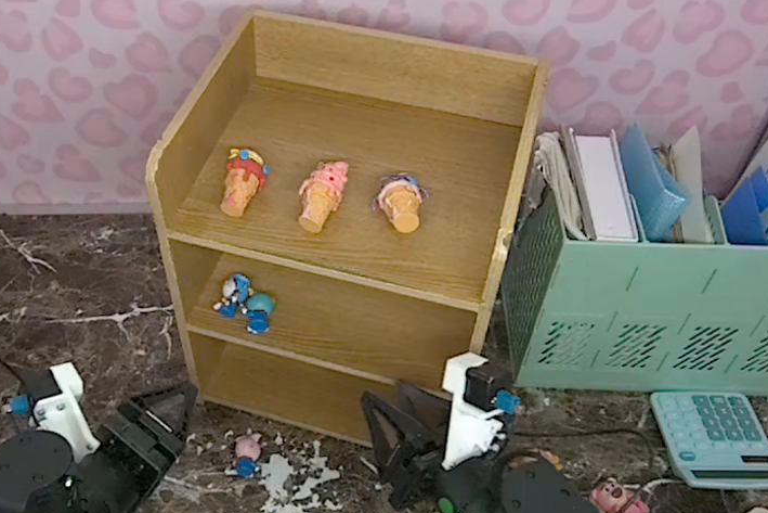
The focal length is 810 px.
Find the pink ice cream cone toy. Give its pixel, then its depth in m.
(319, 193), 0.757 m
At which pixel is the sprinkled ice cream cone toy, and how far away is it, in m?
(247, 172), 0.772 m
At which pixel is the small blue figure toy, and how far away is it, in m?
(235, 290), 0.884 m
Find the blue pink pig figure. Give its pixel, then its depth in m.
(248, 446), 0.955 m
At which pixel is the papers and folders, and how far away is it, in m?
(617, 184), 0.881 m
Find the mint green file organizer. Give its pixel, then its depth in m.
(584, 312), 0.909 m
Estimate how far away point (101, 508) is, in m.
0.643
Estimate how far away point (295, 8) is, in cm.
103.0
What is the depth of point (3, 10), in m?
1.028
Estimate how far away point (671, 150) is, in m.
0.971
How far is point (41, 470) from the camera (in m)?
0.570
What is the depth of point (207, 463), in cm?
97.0
